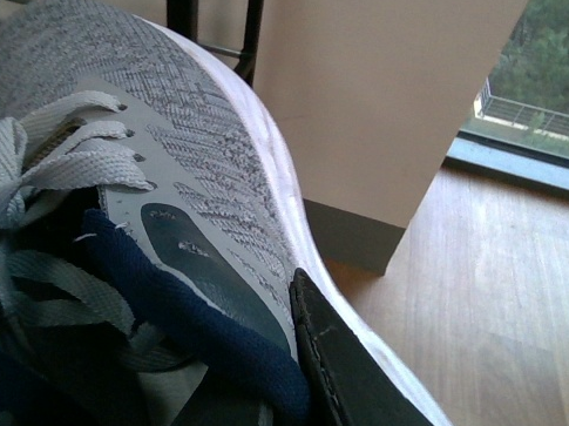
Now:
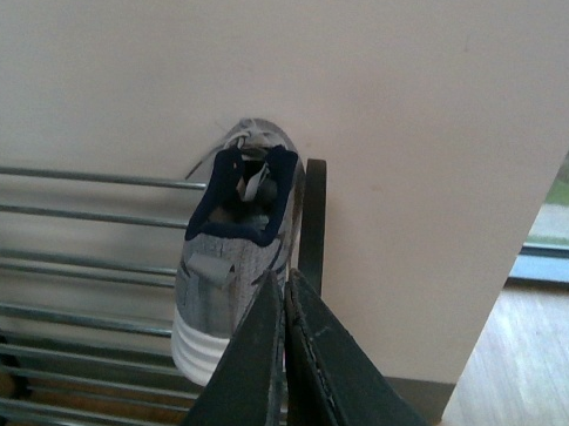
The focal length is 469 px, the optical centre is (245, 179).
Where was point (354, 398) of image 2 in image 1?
on the gripper
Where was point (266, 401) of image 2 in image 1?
on the gripper
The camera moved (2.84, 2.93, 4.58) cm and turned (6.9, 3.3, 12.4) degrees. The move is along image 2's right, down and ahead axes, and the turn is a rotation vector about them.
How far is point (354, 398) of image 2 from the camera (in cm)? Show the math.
Same point in image 1: it moves with the camera, so can't triangulate
Estimated depth ≈ 6.4 cm
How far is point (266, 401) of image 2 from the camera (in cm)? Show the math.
Same point in image 1: it moves with the camera, so can't triangulate
Estimated depth ≈ 6.3 cm
